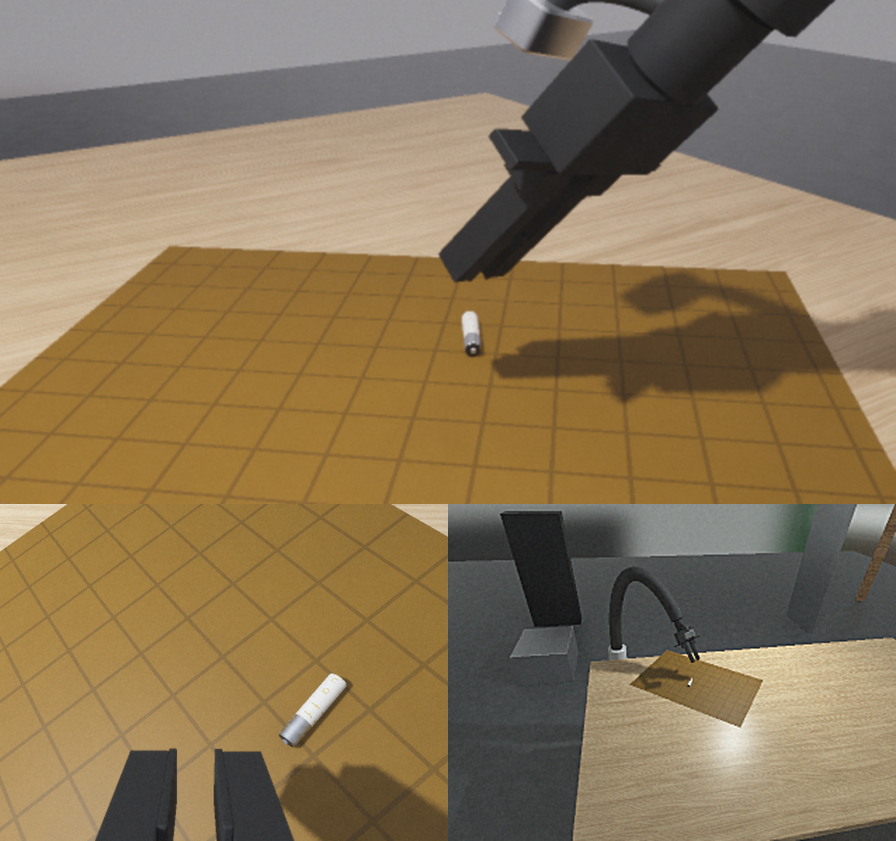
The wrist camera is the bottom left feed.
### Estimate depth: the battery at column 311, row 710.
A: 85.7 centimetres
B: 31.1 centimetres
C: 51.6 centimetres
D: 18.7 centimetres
D

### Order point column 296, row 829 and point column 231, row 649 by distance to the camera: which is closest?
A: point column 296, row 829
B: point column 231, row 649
A

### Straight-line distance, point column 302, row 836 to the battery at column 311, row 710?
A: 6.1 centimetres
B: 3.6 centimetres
A

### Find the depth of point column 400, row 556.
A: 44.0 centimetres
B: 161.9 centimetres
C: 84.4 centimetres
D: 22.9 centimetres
D

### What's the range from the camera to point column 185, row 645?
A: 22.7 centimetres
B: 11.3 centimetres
A

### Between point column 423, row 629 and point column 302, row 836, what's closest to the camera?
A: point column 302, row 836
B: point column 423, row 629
A

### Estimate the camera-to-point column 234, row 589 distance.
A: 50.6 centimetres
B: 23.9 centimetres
B

